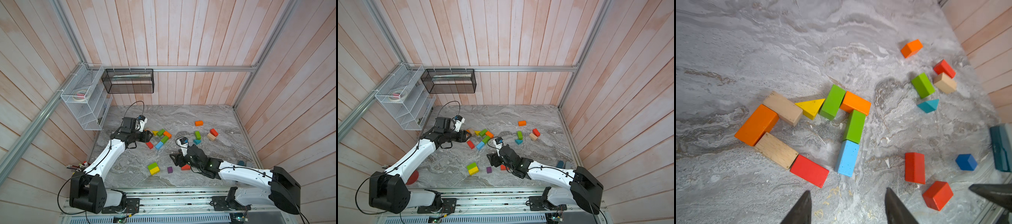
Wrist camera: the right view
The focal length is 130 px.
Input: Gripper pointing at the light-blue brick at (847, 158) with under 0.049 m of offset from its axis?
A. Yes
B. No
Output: B
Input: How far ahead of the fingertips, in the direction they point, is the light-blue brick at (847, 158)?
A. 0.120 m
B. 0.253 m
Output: A
